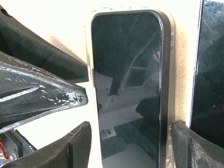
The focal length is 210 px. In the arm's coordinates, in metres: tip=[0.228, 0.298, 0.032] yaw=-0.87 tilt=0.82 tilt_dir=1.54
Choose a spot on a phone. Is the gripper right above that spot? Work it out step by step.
Phone: pixel (128, 101)
Spot straight below the gripper: (136, 122)
Offset right in the picture ≈ -0.008 m
Offset up in the picture ≈ 0.016 m
Picture right, in the arm's axes = (cos(yaw), sin(yaw)) = (cos(-0.87), sin(-0.87)) = (0.645, -0.764)
Picture up, in the arm's axes = (-sin(yaw), cos(yaw)) = (0.764, 0.645)
Move = offset right × picture right + offset up × picture up = -0.008 × (0.645, -0.764) + 0.016 × (0.764, 0.645) = (0.007, 0.016) m
Goal = tip + move = (0.228, 0.298) + (0.007, 0.016) = (0.235, 0.314) m
Length of the move = √(0.007² + 0.016²) = 0.017 m
Lined up (within 0.02 m)? 0.017 < 0.02, so yes
